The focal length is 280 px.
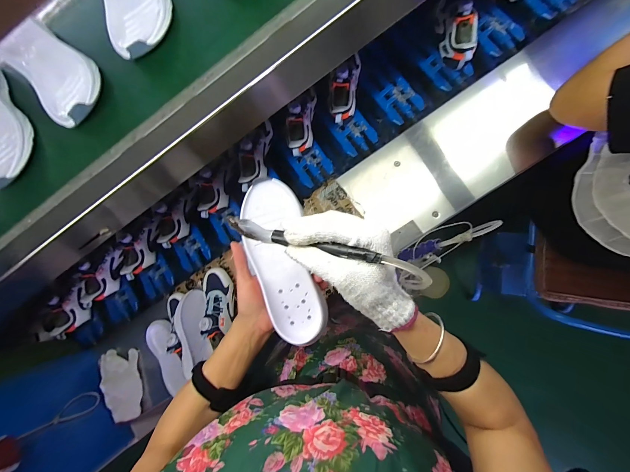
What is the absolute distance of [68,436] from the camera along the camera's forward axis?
62.5 centimetres

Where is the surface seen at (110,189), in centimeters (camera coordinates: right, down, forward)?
(-26.6, -6.0, 35.9)

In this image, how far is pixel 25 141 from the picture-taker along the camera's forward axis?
38.4 cm

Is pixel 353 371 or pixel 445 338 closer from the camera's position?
pixel 445 338

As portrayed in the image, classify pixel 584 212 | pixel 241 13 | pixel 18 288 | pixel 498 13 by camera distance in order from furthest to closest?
pixel 498 13
pixel 584 212
pixel 18 288
pixel 241 13

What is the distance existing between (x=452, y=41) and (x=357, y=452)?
0.80 meters

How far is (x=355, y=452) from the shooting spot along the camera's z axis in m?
0.23

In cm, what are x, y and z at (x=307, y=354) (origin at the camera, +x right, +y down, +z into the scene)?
(-1.2, 20.1, 46.9)

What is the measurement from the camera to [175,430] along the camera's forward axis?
376 mm

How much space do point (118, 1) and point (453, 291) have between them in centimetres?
135.5

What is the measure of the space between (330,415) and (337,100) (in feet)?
2.11

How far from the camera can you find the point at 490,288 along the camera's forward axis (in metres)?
1.14

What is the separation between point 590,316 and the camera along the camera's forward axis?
1.07 metres

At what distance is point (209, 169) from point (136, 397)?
25.39 inches

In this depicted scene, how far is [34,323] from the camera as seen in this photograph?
76.9cm

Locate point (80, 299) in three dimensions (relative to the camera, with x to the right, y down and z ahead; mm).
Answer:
(-641, 175, 756)

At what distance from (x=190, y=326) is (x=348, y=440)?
537mm

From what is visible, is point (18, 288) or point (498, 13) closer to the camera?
point (18, 288)

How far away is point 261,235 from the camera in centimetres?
30.5

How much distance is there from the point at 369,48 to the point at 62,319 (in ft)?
3.66

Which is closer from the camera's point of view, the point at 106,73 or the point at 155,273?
the point at 106,73

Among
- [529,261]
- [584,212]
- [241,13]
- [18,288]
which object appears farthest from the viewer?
[529,261]

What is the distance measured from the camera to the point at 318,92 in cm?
73.5
